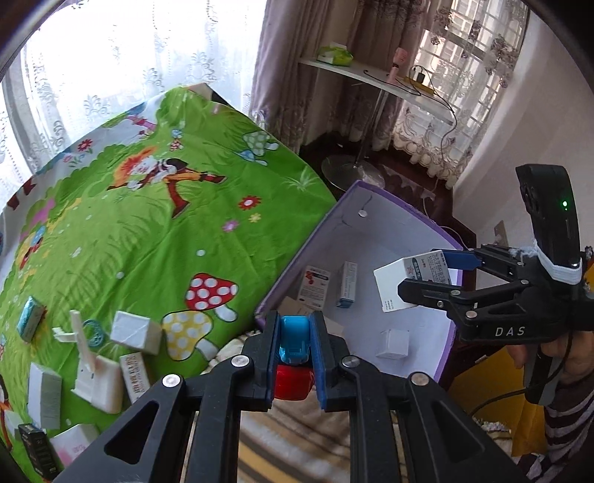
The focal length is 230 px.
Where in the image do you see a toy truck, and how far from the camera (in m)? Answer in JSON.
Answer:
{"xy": [294, 344], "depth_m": 0.112}

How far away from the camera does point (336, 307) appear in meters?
0.371

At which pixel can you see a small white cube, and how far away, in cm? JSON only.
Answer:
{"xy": [394, 343], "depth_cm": 31.0}

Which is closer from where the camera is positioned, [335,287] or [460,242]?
[335,287]

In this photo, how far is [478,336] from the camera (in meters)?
0.094

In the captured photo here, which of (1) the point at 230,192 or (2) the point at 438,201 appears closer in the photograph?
(1) the point at 230,192

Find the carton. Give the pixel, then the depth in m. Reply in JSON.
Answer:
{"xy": [391, 287], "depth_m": 0.175}

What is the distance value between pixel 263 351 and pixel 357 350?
299 mm

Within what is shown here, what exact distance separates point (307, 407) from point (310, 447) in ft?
0.115

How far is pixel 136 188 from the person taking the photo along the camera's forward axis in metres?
0.330

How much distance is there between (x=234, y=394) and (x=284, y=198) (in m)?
0.311

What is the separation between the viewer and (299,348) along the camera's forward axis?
11.2 cm

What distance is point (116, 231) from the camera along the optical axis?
0.912 ft

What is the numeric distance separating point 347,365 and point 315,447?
102 mm

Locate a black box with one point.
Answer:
[37,448]

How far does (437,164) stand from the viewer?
4.282 ft

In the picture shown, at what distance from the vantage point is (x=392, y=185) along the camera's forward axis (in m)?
1.435

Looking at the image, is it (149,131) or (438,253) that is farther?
(149,131)

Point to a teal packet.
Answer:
(30, 318)

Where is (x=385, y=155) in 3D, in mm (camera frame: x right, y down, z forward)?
(719, -786, 1555)

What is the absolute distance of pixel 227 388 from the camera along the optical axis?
0.061 meters

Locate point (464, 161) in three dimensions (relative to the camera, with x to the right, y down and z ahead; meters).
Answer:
(1.190, -0.661, 1.159)

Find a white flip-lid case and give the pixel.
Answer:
(95, 375)
